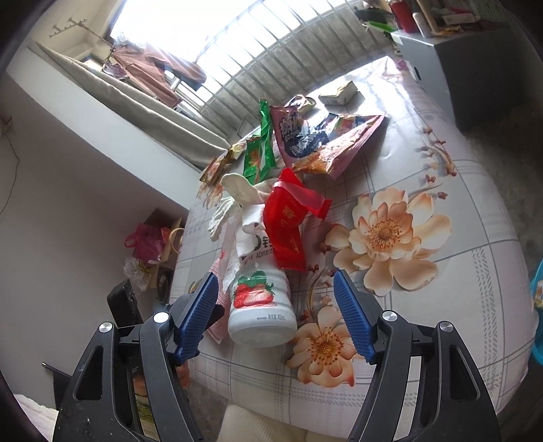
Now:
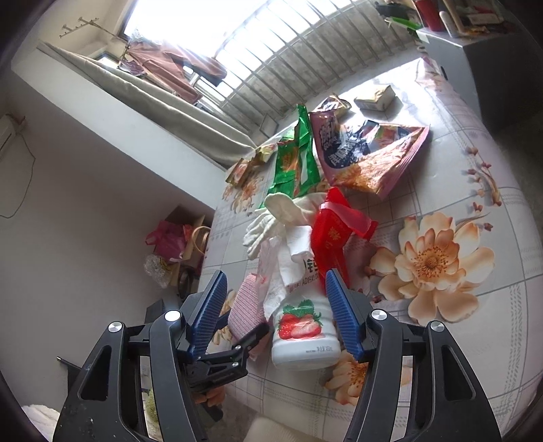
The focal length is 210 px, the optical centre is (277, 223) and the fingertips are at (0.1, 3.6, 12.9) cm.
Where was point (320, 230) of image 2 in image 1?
[273, 207]
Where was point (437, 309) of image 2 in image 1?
[393, 279]
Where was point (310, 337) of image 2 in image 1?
[262, 305]
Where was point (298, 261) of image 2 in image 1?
[249, 232]
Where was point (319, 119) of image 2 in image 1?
[279, 113]
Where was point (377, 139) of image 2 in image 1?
[336, 129]
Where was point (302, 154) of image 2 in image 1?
[262, 144]
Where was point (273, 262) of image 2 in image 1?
[231, 240]
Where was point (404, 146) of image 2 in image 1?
[359, 132]
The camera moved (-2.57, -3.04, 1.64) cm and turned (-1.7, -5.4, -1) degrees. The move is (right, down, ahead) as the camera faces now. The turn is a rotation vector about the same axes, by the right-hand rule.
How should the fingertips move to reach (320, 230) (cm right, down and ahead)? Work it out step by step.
Same point in image 1: (273, 207)
Lens distortion: small
Corrected for the turn = (273, 207) rotated by (1.7, 5.4, 1) degrees = (293, 201)
Shift in y = 201 - 230 = -29 px
Pixels from centre = 201 - 223 = -22 px
Depth = (focal length * move down - pixels from centre * move ahead) / shift = (210 * (-3.04) - (-22) * 1.64) / (-29) = (-638.4 - (-36.08)) / (-29) = -602.32 / (-29) = 20.8 cm
Right of the camera = (x - centre x) * depth / focal length = (320 - 277) * 20.8 / 210 = 4.3 cm
Down from the camera = (y - centre y) * depth / focal length = (230 - 223) * 20.8 / 210 = 0.7 cm
From the fingertips = (right, down, depth) - fingertips = (4.3, 0.7, 20.8) - (0.1, 3.6, 12.9) = (4.2, -2.9, 7.9) cm
Is that point where the fingertips would close? no
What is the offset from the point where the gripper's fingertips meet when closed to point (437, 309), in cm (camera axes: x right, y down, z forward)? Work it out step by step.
Same point in image 1: (393, 279)
Lens distortion: too large to triangulate
Depth by eye ≈ 13.2 cm
Right of the camera ≈ 14.1 cm
Down from the camera ≈ 7.6 cm
From the fingertips = (right, down, depth) - fingertips = (14.1, 7.6, 13.2) - (0.1, 3.6, 12.9) = (14.0, 4.0, 0.3) cm
Is that point where the fingertips would close? no
